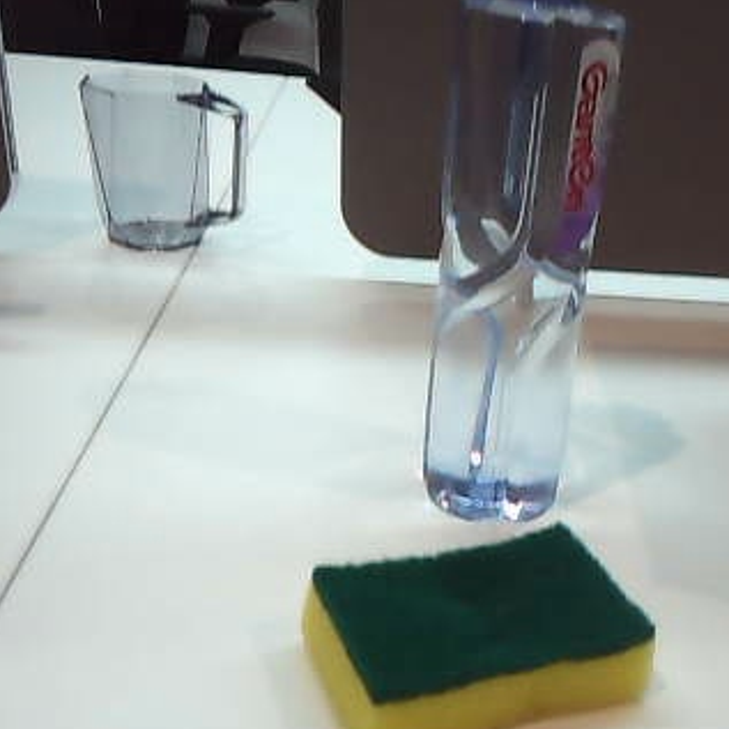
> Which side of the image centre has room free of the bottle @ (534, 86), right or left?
left
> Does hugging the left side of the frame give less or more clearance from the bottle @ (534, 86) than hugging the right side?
more
